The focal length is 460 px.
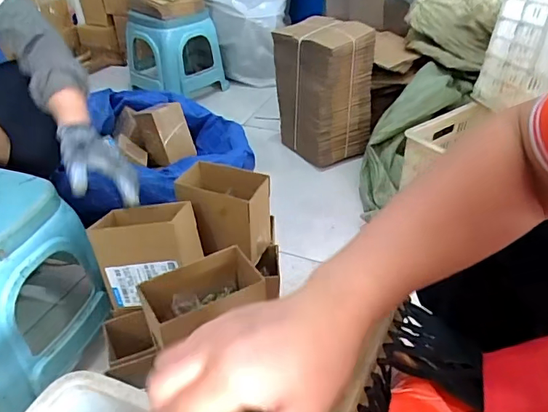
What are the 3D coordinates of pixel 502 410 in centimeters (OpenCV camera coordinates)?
(25.4, 22.7, 50.9)

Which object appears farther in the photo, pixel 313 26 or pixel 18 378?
pixel 313 26

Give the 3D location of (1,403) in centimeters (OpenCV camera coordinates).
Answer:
(-43.2, 31.3, 72.7)

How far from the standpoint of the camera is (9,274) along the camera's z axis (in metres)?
0.681

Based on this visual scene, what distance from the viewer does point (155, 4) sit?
1629 millimetres

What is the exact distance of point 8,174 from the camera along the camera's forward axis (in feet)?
2.613

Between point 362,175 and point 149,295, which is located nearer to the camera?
point 149,295

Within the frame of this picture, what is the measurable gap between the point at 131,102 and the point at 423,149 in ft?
2.681

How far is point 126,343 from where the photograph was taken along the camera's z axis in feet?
2.548

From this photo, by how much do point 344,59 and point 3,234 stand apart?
0.927 meters

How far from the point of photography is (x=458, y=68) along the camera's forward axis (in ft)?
4.678

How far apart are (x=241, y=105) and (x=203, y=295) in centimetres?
142.2

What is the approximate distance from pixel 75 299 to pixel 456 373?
2.662 ft

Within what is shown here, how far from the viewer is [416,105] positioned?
127.8cm

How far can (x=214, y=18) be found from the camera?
1.773 metres

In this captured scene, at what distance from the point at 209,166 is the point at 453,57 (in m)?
0.978

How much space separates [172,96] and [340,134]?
51.1 centimetres

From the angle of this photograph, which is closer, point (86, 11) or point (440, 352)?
point (440, 352)

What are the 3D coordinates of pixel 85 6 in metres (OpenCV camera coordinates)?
(-0.890, -0.942, 2.167)

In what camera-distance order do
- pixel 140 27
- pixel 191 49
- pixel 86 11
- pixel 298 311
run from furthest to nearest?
1. pixel 86 11
2. pixel 191 49
3. pixel 140 27
4. pixel 298 311

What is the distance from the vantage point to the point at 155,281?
2.067 feet

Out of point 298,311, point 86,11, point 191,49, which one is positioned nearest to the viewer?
point 298,311

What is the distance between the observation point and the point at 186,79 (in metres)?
1.784
